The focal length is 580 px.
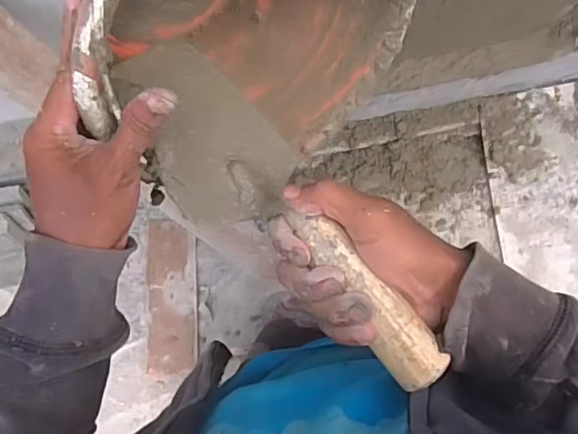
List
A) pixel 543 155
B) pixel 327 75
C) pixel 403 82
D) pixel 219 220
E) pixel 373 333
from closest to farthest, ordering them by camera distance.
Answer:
pixel 373 333
pixel 219 220
pixel 327 75
pixel 403 82
pixel 543 155

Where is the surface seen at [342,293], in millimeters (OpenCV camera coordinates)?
(31, 44, 335)

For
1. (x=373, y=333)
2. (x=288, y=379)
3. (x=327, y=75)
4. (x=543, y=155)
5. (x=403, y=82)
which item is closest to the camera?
(x=373, y=333)

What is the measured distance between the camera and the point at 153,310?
127.2 cm

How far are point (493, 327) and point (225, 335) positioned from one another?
1.005 meters

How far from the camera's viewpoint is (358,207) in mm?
332

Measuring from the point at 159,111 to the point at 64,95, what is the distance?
5.3cm

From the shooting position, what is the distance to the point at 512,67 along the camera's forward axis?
1.102m

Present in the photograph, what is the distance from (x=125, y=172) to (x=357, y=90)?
211 mm

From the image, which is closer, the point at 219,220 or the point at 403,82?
the point at 219,220

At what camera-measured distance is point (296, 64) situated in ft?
1.608

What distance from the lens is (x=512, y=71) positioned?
112.1 cm

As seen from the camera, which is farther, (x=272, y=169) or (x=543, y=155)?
(x=543, y=155)

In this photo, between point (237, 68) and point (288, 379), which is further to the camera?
point (237, 68)

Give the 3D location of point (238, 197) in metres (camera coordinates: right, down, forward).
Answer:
(-0.034, -0.013, 0.388)

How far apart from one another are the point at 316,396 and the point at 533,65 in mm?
952

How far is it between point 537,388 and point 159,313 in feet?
3.427

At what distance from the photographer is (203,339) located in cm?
127.6

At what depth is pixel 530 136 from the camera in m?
1.240

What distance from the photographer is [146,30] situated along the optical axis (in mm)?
501

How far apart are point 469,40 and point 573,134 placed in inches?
16.25

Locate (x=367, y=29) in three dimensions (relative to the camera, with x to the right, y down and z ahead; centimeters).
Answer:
(6.1, -14.6, 44.7)

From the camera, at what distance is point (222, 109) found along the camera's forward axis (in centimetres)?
39.6
